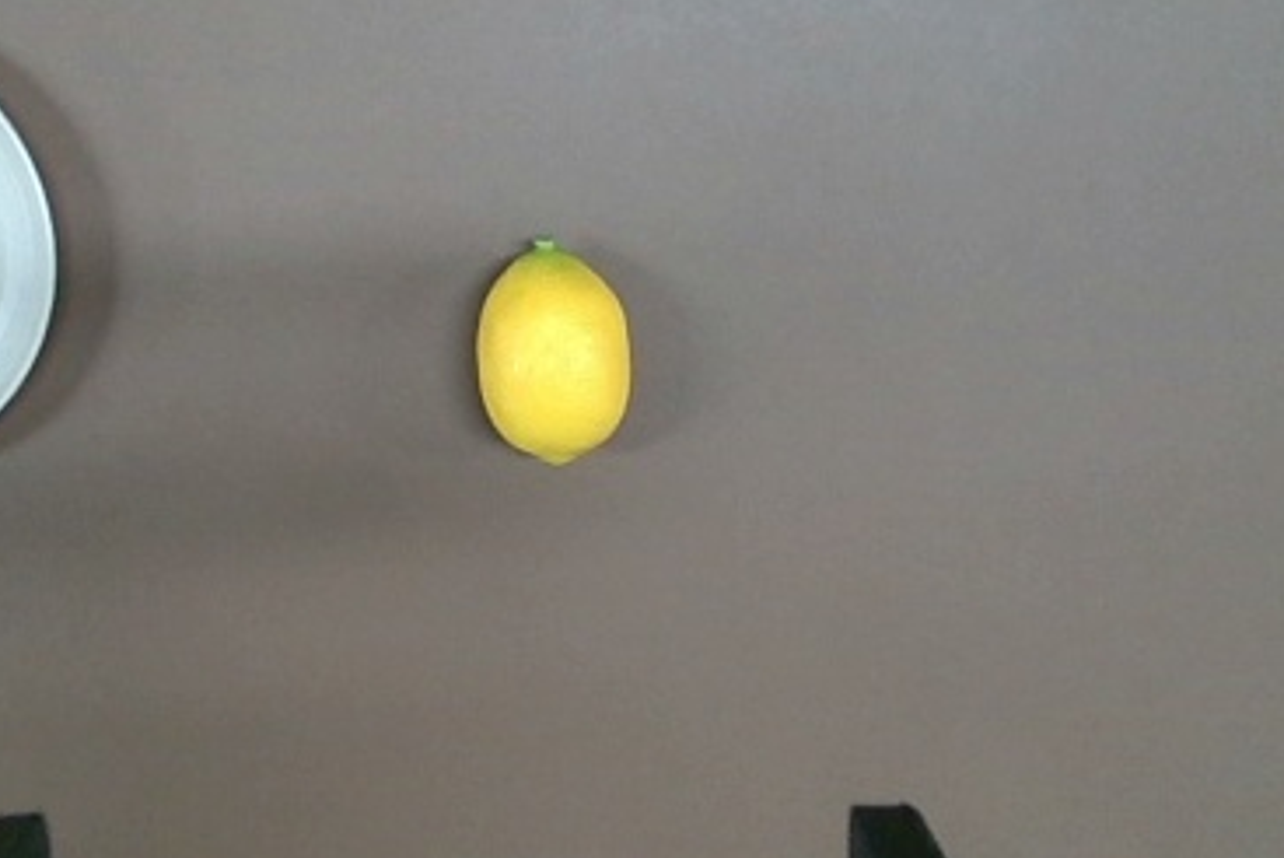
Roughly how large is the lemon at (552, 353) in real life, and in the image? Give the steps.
Physical span: about 8.9 cm
Edge pixels: (552, 243), (552, 460)
Span in pixels = 460 - 243 = 217 px
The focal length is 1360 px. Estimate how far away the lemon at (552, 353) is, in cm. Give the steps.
Depth = focal length * physical span / span in pixels = 1360 * 8.9 / 217 = 55.8 cm
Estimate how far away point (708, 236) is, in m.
0.59
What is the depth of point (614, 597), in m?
0.62
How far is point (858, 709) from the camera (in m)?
0.63
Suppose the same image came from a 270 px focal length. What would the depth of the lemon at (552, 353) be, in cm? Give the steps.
Depth = focal length * physical span / span in pixels = 270 * 8.9 / 217 = 11.1 cm
